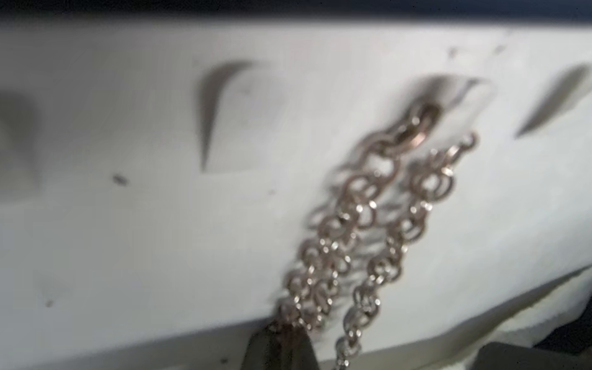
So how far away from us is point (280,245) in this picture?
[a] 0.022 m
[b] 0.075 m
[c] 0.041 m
b
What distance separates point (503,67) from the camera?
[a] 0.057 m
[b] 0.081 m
a
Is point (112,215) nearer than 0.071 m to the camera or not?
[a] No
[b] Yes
b
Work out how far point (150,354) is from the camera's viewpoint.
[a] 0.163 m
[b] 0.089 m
b
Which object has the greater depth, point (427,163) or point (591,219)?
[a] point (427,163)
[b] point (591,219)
b
